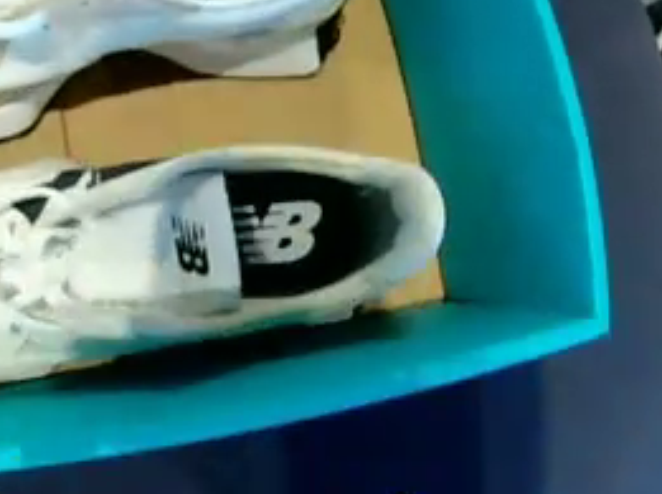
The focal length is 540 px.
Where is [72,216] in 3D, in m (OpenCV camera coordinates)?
(-0.094, -0.013, 0.180)

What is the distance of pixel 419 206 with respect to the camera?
0.197m

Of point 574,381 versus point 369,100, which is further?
point 574,381

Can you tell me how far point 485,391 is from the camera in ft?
1.144

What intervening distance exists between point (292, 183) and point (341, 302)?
5.9 cm

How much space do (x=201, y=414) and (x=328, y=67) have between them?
0.231 metres

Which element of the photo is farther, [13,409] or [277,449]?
[277,449]

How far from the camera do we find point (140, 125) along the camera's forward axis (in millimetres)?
281

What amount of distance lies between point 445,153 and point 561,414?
218mm

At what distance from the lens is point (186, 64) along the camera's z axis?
279 mm

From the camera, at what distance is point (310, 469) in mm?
308

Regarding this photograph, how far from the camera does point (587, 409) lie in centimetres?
38.1

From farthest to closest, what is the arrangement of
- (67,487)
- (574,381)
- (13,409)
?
(574,381), (67,487), (13,409)

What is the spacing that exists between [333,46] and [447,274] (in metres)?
0.155

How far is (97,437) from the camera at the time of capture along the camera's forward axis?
14.6cm

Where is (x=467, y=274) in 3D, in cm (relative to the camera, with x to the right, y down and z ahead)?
(8.0, 1.4, 30.5)

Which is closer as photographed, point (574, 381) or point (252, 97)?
point (252, 97)

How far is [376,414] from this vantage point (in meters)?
0.323

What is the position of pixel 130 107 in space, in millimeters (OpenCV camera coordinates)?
(-109, -81, 280)

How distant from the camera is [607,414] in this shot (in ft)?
1.276

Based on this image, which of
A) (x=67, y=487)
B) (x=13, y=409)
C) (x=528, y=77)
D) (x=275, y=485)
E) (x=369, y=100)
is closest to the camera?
(x=13, y=409)

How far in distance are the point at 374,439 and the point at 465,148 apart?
0.183 metres

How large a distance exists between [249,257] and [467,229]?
133 millimetres
